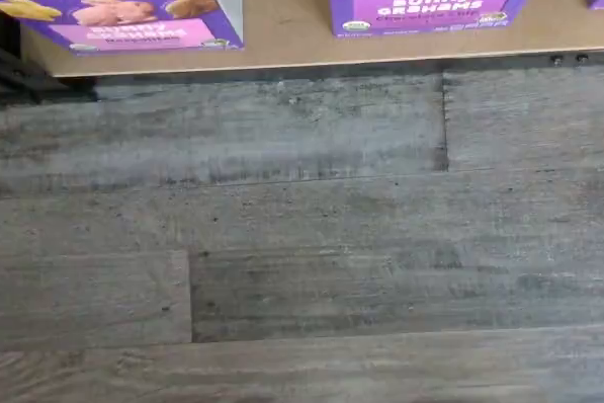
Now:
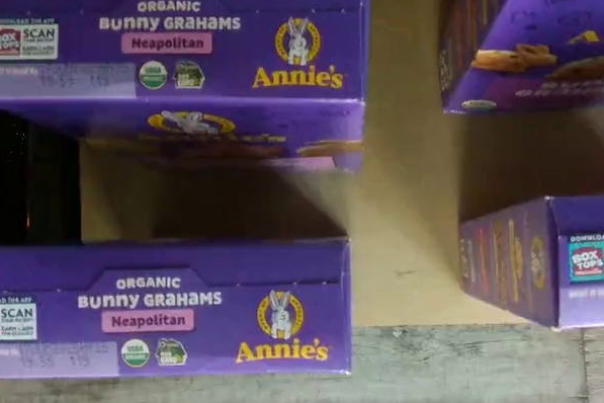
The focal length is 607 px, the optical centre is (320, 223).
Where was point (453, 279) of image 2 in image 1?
[325, 26]
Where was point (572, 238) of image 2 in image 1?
out of view
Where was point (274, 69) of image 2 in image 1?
out of view
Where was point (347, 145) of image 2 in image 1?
out of view
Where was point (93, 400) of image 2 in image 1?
[36, 162]
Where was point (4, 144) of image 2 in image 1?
out of view
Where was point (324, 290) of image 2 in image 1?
out of view
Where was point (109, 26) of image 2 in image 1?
out of view
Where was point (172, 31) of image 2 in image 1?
out of view
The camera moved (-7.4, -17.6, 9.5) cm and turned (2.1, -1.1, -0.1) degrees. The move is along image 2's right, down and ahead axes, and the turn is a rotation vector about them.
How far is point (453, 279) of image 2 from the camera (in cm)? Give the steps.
In image 1: (325, 26)
Lens distortion: small
With the camera's turn undone = (325, 26) rotated by (-2.1, 1.1, 0.1) degrees = (337, 50)
Disparity in y = 50 − 279 = -229 px
Pixels from centre = 50 − 223 = -173 px
Depth = (focal length × move down − pixels from centre × move ahead) ÷ disparity = (607 × (-17.6) − (-173) × 9.5) ÷ (-229) = (-10683.2 − (-1643.5)) ÷ (-229) = -9039.7 ÷ (-229) = 39.5 cm
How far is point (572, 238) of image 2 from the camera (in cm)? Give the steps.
In image 1: out of view, so can't triangulate
Depth ≈ 19.9 cm
